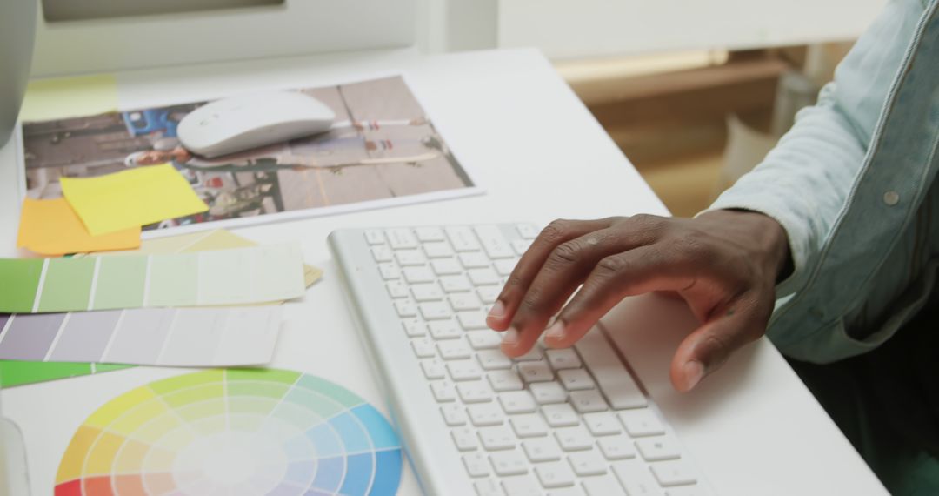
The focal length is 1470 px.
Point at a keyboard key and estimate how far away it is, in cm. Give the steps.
Pixel: (609, 372)
Endpoints: (585, 335), (634, 406)
Apparent size = √((634 − 585)² + (406 − 335)²) = 86 px
Real size ≈ 4.5 cm
Distance = focal length × real size ÷ apparent size = 1470 × 4.5 ÷ 86 = 76.9 cm
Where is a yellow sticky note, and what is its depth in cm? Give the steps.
Pixel: (130, 197)
Endpoints: (69, 201), (196, 196)
Apparent size = √((196 − 69)² + (201 − 196)²) = 127 px
Real size ≈ 8.1 cm
Distance = focal length × real size ÷ apparent size = 1470 × 8.1 ÷ 127 = 93.8 cm
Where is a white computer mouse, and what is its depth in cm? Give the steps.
Pixel: (251, 121)
Endpoints: (176, 132), (330, 110)
Apparent size = √((330 − 176)² + (132 − 110)²) = 156 px
Real size ≈ 10.6 cm
Distance = focal length × real size ÷ apparent size = 1470 × 10.6 ÷ 156 = 99.9 cm
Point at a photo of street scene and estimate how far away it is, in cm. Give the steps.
Pixel: (263, 175)
Endpoints: (26, 160), (450, 156)
Apparent size = √((450 − 26)² + (160 − 156)²) = 424 px
Real size ≈ 28.5 cm
Distance = focal length × real size ÷ apparent size = 1470 × 28.5 ÷ 424 = 98.8 cm
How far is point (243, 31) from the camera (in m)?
1.116
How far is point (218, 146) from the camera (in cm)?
98.1
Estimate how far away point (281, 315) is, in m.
0.827
